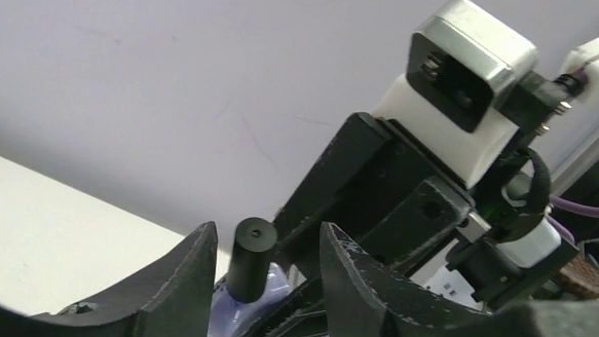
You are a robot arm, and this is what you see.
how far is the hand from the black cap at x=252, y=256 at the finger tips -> approx. 1.7 cm
